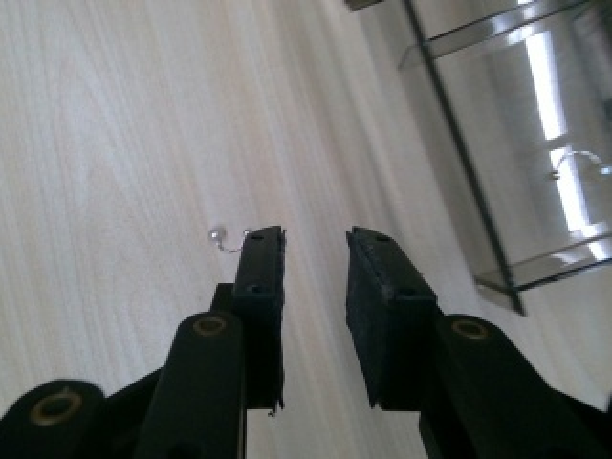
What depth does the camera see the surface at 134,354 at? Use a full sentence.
The depth of the surface at 134,354 is 158 mm.
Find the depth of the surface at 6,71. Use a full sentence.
The z-distance from the camera to the surface at 6,71 is 157 mm.
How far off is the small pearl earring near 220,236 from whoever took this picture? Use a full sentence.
The depth of the small pearl earring near 220,236 is 161 mm.
